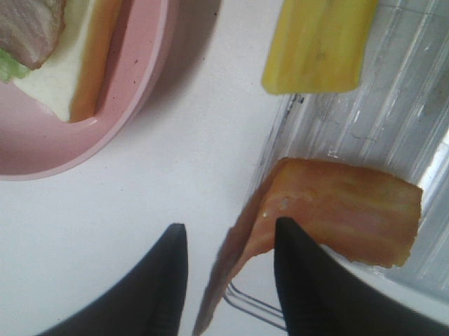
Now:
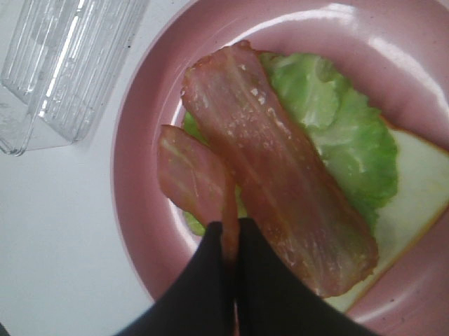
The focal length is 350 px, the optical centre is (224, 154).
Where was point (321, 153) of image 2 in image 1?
out of view
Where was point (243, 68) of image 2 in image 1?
out of view
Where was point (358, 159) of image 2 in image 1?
out of view
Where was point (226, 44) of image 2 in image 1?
out of view
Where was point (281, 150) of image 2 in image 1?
out of view
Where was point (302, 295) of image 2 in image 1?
on the gripper
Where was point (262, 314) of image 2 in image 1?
on the gripper
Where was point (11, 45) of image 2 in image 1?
out of view
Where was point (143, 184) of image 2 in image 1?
out of view
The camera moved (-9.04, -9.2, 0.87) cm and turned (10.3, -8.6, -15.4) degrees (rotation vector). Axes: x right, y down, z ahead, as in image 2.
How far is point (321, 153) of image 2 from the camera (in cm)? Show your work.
Match in image 1: out of view, so can't triangulate
Depth by eye ~ 16.2 cm
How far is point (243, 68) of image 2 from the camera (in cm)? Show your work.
Match in image 1: out of view, so can't triangulate
Depth by eye ~ 17.7 cm
